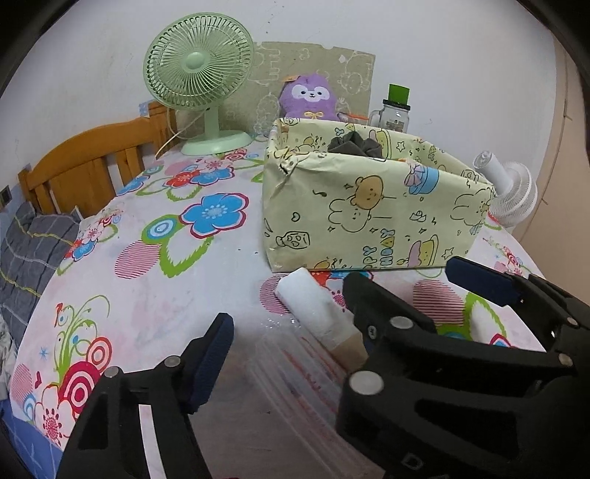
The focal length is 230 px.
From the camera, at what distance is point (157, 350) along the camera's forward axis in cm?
12.6

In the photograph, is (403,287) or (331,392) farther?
(403,287)

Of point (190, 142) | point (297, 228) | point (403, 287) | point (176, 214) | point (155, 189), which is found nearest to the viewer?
point (297, 228)

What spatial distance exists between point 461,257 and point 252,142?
514 mm

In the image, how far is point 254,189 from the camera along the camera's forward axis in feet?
0.973

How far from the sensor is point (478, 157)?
542 mm

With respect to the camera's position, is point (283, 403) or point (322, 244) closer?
point (283, 403)

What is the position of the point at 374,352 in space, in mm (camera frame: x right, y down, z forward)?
(21, 26, 57)

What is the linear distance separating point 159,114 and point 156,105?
1.28 inches

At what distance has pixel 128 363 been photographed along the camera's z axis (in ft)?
0.372

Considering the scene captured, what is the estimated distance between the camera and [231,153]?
16.65 inches

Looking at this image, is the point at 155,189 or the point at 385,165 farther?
the point at 155,189

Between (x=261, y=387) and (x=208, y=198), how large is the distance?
242 mm

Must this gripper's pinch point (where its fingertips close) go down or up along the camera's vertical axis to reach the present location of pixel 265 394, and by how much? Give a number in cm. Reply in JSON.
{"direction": "down", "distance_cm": 4.5}

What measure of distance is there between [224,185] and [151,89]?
0.931 feet

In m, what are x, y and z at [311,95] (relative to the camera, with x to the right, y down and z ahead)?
(0.032, -0.381, 0.432)

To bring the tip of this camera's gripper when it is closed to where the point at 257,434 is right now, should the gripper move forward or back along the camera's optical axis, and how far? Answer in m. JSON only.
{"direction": "back", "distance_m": 0.035}

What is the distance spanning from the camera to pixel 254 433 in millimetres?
96

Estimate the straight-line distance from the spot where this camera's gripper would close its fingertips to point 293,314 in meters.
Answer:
0.022

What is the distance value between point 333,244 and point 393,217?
0.155 feet

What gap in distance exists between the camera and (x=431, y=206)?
0.143 m

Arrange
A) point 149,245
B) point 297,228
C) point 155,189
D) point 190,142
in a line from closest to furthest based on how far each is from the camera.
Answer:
point 297,228 < point 149,245 < point 155,189 < point 190,142

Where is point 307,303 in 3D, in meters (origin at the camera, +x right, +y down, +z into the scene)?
(0.007, 0.030, 0.146)

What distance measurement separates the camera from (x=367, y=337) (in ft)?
0.263

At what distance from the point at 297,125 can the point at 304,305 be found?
7.88 inches

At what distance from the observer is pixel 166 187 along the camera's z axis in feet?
1.003

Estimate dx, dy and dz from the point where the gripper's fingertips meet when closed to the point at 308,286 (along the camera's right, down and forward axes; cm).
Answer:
(0.8, -1.5, 2.3)
